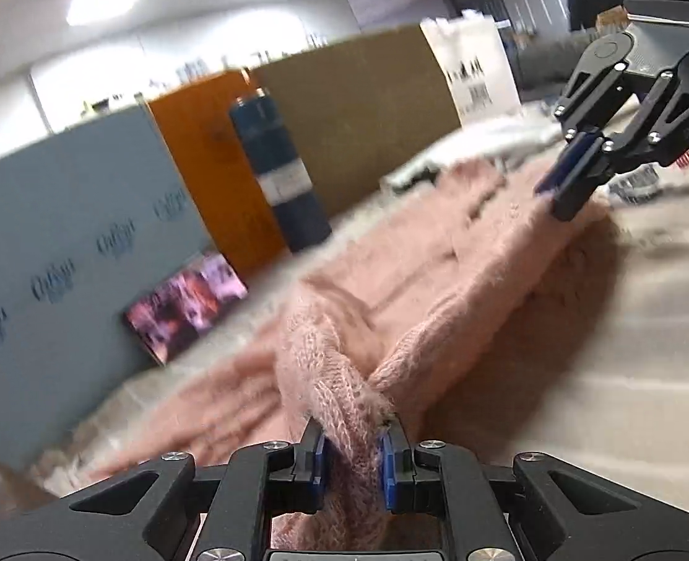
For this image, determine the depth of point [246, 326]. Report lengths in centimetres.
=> 43.7 cm.
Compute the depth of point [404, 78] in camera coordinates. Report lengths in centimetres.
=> 81.4 cm.
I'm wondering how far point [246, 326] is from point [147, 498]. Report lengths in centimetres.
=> 36.6 cm.
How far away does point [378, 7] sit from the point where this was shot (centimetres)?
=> 586.3 cm.
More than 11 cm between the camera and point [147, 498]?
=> Nope.
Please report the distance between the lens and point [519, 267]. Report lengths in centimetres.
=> 20.3 cm.
